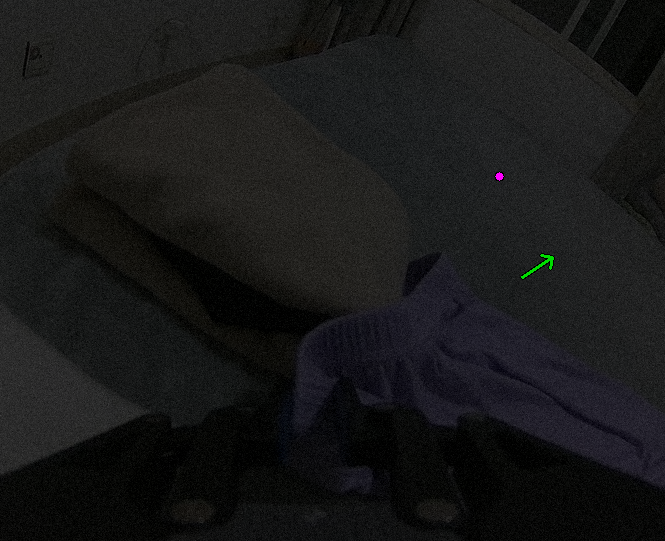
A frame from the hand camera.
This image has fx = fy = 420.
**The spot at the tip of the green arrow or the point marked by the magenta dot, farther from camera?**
The point marked by the magenta dot.

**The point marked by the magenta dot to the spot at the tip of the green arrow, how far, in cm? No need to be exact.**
21cm.

